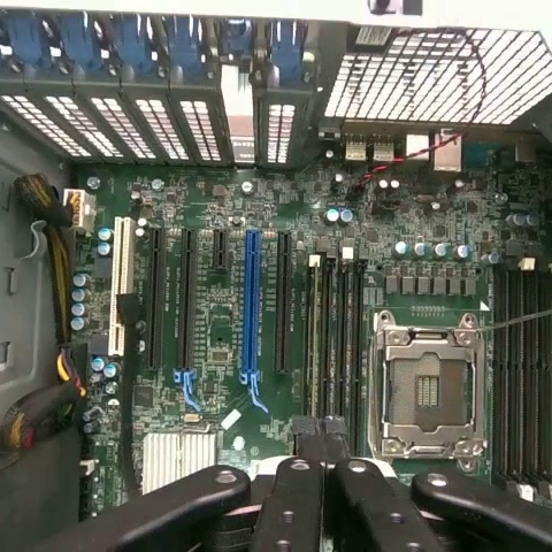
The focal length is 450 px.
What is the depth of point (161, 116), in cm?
21.9
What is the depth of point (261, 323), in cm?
29.3
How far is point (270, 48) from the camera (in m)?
0.181
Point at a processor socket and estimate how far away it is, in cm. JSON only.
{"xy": [427, 390], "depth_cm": 29.2}
